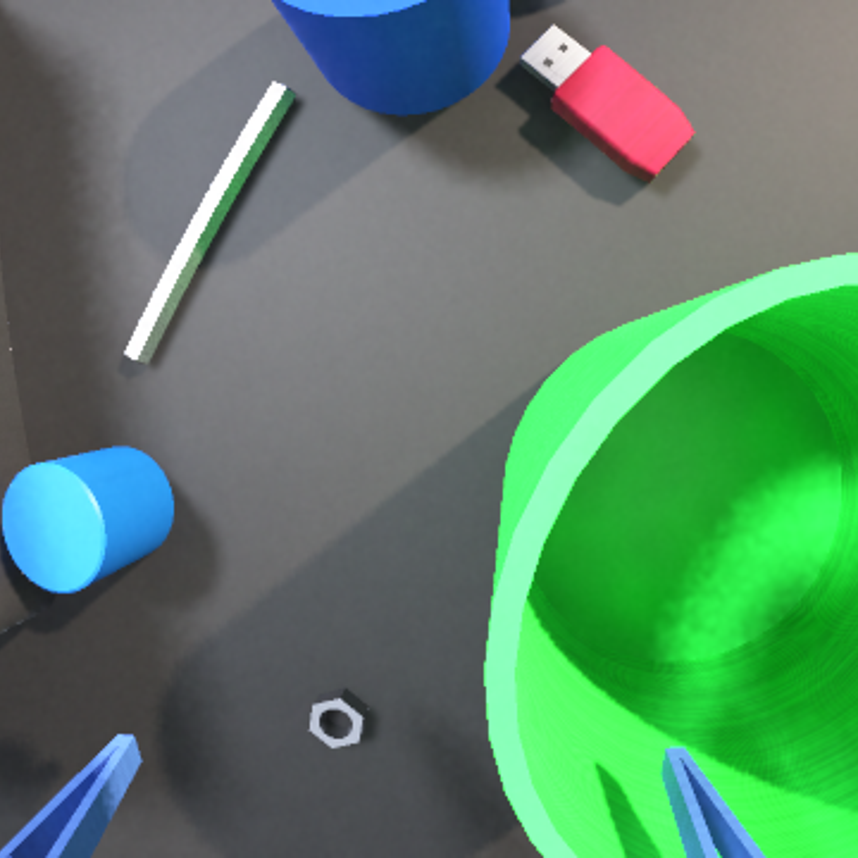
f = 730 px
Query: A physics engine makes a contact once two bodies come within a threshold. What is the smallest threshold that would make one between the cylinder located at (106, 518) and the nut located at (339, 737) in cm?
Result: 6 centimeters
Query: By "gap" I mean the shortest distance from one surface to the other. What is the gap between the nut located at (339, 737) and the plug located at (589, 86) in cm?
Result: 14 centimeters
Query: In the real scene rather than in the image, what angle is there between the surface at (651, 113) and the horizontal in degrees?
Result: 0°
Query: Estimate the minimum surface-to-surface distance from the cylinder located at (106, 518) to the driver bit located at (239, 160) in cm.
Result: 2 centimeters
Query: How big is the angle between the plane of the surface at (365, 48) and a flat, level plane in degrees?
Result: 90°
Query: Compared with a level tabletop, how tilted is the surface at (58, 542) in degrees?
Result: 0°
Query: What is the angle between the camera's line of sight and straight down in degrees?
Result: 8°
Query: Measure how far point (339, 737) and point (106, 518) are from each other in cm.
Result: 8 centimeters
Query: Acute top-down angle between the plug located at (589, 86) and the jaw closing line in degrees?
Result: 43°
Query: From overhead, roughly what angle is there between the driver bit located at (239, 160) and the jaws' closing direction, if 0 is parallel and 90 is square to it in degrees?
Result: 59°
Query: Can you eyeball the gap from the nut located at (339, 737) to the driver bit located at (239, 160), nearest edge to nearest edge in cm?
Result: 9 centimeters
